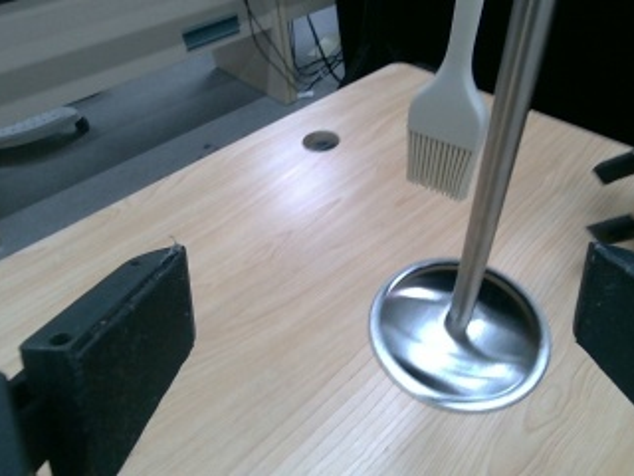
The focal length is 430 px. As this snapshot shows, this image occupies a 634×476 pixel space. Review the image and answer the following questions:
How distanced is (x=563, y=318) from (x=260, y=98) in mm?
1864

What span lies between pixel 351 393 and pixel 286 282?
12.6 cm

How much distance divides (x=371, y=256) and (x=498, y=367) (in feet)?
0.509

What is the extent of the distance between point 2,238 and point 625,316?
175.4 centimetres

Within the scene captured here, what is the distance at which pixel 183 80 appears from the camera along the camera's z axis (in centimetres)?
219.3

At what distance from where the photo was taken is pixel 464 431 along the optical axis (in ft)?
0.991

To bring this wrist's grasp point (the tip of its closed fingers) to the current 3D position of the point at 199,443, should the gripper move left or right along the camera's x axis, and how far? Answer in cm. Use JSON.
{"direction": "left", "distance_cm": 10.0}

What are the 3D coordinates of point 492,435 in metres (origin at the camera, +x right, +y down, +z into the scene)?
(0.125, 0.140, 0.298)

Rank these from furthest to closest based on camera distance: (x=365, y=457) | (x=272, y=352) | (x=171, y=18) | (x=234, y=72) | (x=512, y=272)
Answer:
(x=234, y=72) → (x=171, y=18) → (x=512, y=272) → (x=272, y=352) → (x=365, y=457)

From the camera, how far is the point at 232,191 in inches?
20.38

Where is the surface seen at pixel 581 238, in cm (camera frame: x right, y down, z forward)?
(26.6, 0.1, 41.7)

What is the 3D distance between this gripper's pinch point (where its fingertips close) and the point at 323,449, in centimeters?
23.7

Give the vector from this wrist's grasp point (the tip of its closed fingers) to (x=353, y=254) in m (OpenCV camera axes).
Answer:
(0.022, 0.009, 0.318)

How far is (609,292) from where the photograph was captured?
83 millimetres

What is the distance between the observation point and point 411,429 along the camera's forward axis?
30.6cm

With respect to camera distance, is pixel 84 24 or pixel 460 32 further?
pixel 84 24

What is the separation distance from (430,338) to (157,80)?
2.245 meters

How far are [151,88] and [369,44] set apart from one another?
3.777 ft

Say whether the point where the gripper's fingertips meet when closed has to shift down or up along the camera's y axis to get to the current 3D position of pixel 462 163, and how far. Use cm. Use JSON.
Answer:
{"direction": "up", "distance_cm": 3.8}

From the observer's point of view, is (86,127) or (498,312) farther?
(86,127)

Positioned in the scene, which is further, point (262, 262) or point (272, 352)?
point (262, 262)

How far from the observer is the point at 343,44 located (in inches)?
75.82

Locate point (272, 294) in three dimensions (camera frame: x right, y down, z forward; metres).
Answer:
(-0.041, 0.053, 0.403)

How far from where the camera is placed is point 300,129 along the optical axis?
0.602m

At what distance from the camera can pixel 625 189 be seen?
460 mm

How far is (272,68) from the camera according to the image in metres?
1.906

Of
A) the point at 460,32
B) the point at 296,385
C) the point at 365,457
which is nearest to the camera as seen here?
the point at 460,32
